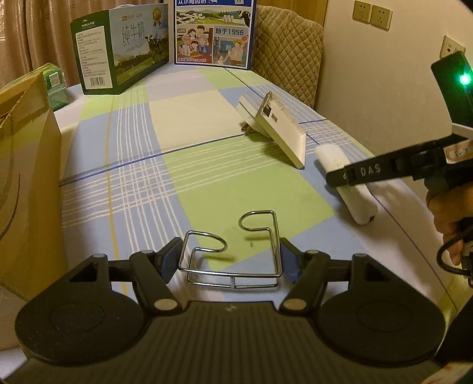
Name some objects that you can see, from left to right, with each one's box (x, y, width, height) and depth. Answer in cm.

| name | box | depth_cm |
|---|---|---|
| green milk carton box | [70, 4, 99, 91] | 34.4 |
| blue milk carton box | [174, 0, 82, 69] | 48.6 |
| brown quilted chair | [252, 6, 71, 102] | 67.4 |
| white plastic device | [315, 144, 63, 81] | 20.7 |

